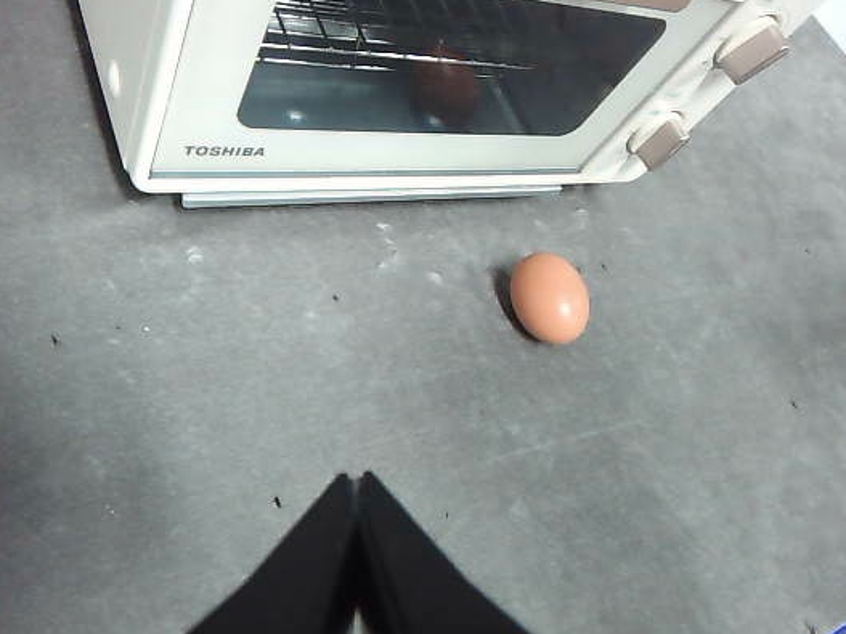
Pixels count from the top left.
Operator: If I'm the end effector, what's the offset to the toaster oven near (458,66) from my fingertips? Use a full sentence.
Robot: The gripper-frame move from the fingertips to the toaster oven near (458,66) is 5.0 cm right, 6.0 cm up and 28.5 cm forward.
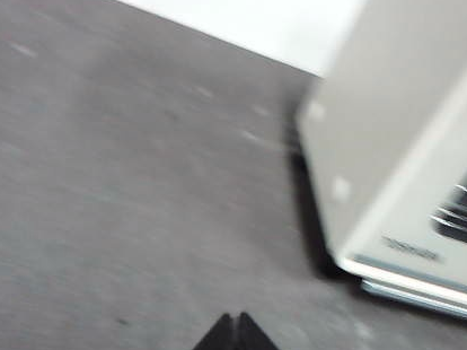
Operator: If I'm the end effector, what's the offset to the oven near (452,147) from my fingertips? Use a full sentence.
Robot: The gripper-frame move from the fingertips to the oven near (452,147) is 11.6 cm right, 0.2 cm up and 16.6 cm forward.
